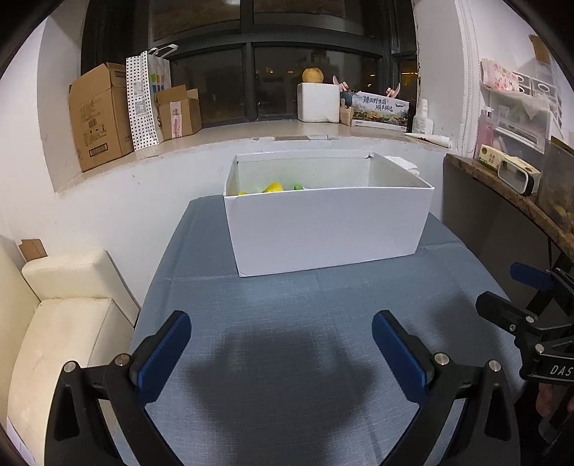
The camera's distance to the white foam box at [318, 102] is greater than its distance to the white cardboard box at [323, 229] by 49.7 centimeters.
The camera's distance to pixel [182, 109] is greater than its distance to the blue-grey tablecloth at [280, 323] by 41.1 centimeters.
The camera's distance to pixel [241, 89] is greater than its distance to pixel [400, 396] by 67.5 centimeters.
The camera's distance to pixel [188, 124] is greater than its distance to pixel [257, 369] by 49.6 centimeters.
